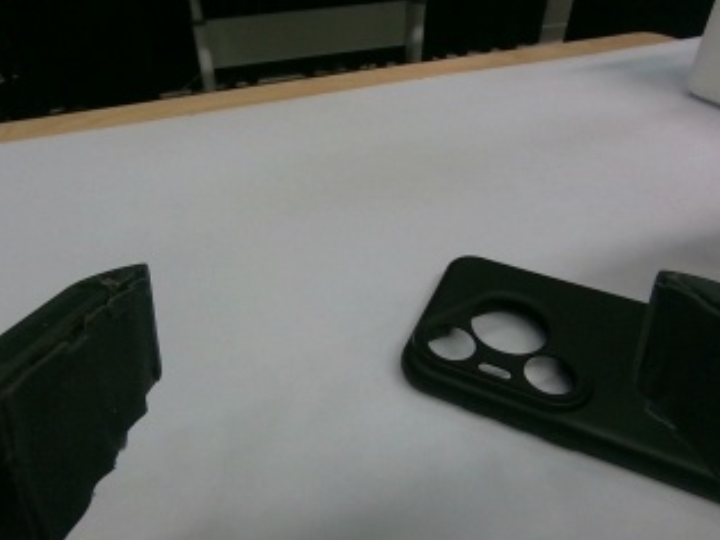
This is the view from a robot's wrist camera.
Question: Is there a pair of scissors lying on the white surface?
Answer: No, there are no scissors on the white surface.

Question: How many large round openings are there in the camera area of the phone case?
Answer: There are three large round openings.

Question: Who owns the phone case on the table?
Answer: I can't tell from the photo who owns it.

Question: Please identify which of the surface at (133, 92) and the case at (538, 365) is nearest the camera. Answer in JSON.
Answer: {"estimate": "case at (538, 365)"}

